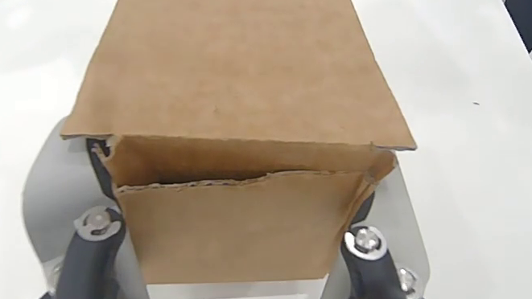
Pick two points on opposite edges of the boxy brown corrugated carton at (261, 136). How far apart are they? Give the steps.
True size ≈ 8.1 cm
Edge pixels: (62, 128), (413, 143)
Size in pixels = √((413 − 62)² + (143 − 128)²) = 351 px
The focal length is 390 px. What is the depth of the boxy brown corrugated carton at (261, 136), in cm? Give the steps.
Distance from the camera = focal length × true size / size in pixels = 390 × 8.1 / 351 = 9.0 cm
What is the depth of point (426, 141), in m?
0.220
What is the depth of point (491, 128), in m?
0.225
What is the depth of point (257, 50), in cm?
11.2
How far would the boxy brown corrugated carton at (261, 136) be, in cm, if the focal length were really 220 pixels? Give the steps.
Distance from the camera = focal length × true size / size in pixels = 220 × 8.1 / 351 = 5.1 cm
